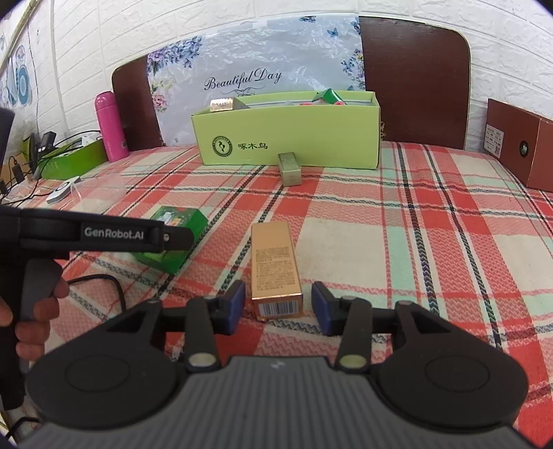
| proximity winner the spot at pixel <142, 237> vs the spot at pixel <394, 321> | the spot at pixel <394, 321> |
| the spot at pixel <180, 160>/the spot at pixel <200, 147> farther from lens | the spot at pixel <180, 160> |
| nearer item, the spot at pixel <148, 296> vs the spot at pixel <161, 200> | the spot at pixel <148, 296> |
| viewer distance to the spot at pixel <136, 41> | 46.7 cm |
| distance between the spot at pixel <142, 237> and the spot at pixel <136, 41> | 65.1 cm |
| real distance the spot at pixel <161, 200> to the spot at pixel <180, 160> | 15.2 cm |
